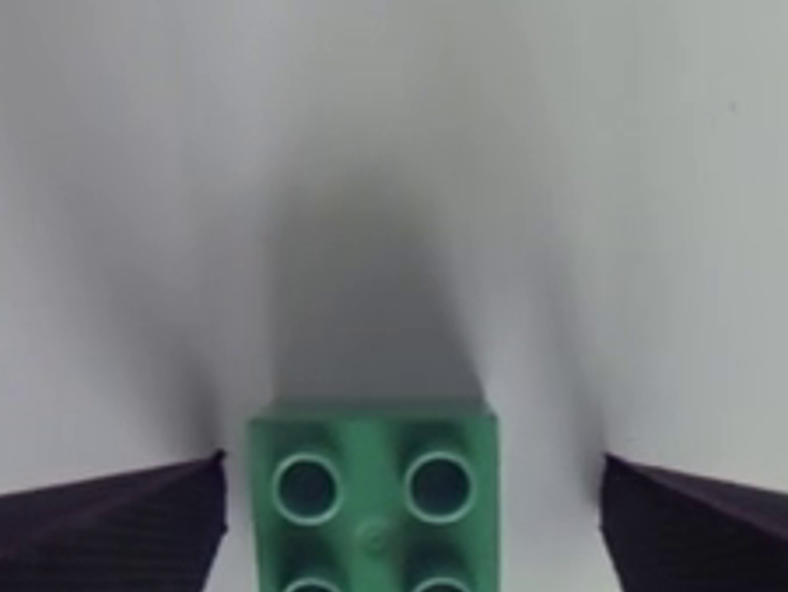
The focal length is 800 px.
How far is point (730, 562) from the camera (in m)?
0.074
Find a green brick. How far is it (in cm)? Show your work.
Position in the image: (376, 527)
Edges: (253, 521), (499, 521)
Apparent size = 499 − 253 = 246 px
True size ≈ 3.2 cm
Distance = focal length × true size ÷ apparent size = 800 × 3.2 ÷ 246 = 10.4 cm
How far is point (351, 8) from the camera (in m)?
0.119
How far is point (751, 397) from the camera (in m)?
0.118
